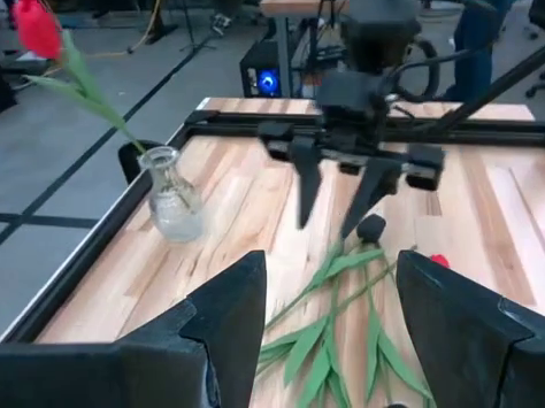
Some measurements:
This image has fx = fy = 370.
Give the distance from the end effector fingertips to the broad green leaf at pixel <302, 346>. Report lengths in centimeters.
About 31.6 centimeters straight-line.

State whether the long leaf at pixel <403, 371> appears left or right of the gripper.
Pretty sure it's right.

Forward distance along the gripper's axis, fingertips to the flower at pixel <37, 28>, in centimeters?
Close to 24.7 centimeters.

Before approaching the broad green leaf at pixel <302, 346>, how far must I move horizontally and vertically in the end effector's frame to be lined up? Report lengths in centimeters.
Move the gripper 0.6 centimeters to the left and 22.2 centimeters down.

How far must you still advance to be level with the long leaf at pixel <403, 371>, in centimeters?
Something like 19.8 centimeters.

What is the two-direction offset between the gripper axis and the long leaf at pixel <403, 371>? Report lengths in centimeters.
To line the gripper up with the long leaf at pixel <403, 371> in its own frame, it should move 9.5 centimeters to the right and 23.1 centimeters down.

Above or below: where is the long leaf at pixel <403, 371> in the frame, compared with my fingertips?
In the frame, the long leaf at pixel <403, 371> is below the fingertips.

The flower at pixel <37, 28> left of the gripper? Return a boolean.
True

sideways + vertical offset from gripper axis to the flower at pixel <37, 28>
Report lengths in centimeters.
Aligning the claw with the flower at pixel <37, 28> in the gripper's own frame takes 23.2 centimeters to the left and 9.0 centimeters up.

